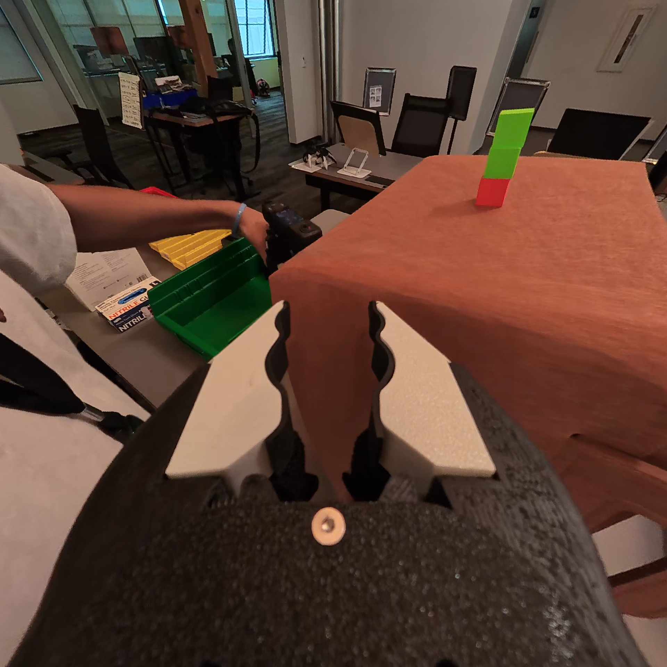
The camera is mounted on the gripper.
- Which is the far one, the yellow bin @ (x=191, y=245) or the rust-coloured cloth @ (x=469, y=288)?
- The yellow bin.
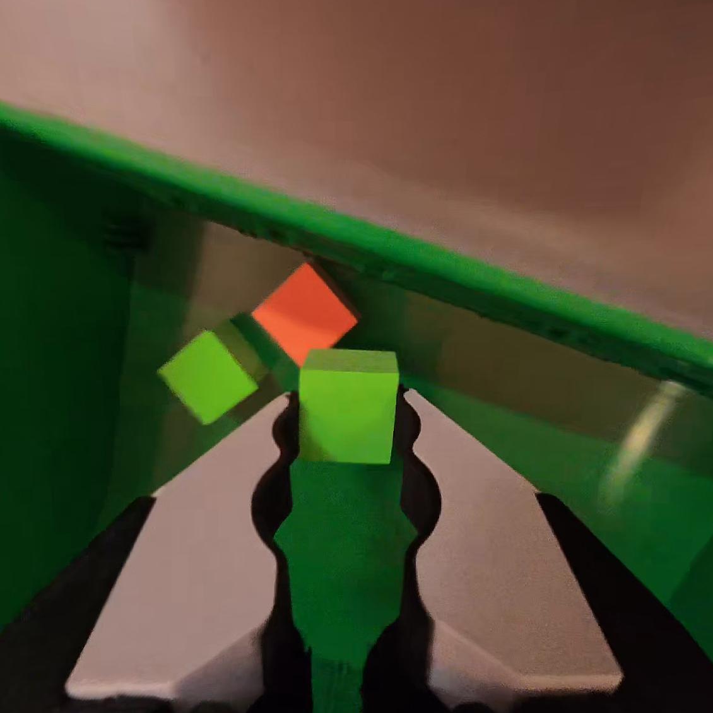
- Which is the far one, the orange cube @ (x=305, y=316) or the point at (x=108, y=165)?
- The orange cube @ (x=305, y=316).
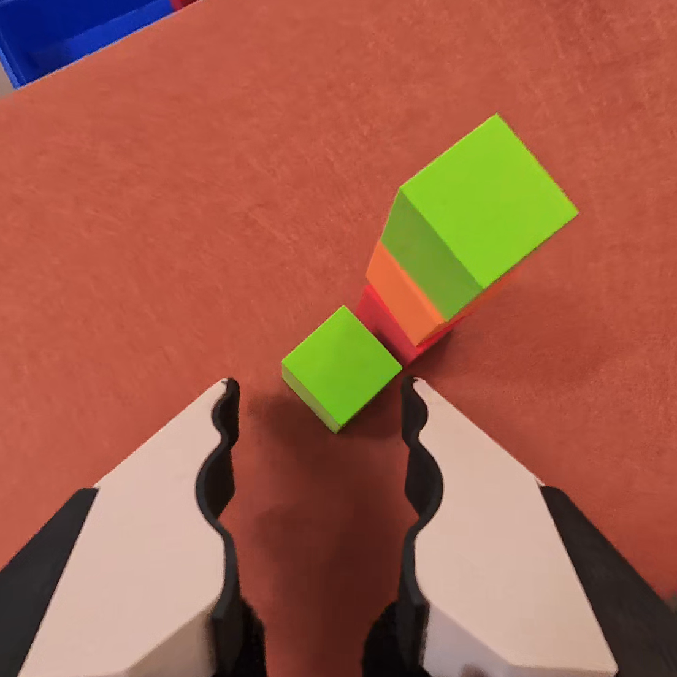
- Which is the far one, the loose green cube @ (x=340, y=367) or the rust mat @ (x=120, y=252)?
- The rust mat.
